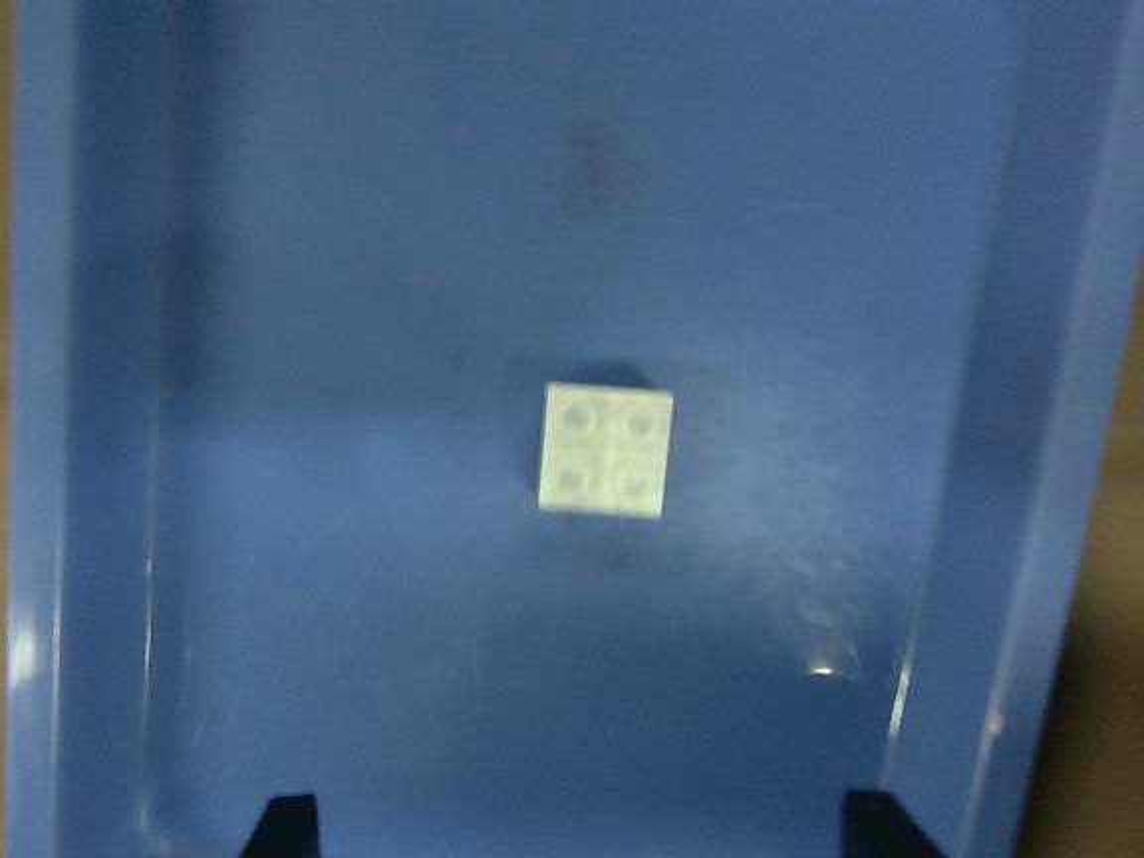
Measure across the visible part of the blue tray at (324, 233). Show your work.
Actual size ≈ 25.9 cm
Edge pixels: (14, 476), (1095, 476)
Size in the image = 1095 - 14 = 1081 px
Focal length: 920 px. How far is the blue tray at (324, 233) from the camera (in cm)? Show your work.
Distance from the camera = focal length * actual size / size in the image = 920 * 25.9 / 1081 = 22.0 cm
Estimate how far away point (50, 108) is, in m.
0.205
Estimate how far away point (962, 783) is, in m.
0.237
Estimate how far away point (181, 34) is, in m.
0.224
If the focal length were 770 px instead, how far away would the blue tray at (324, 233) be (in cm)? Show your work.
Distance from the camera = focal length * actual size / size in the image = 770 * 25.9 / 1081 = 18.4 cm
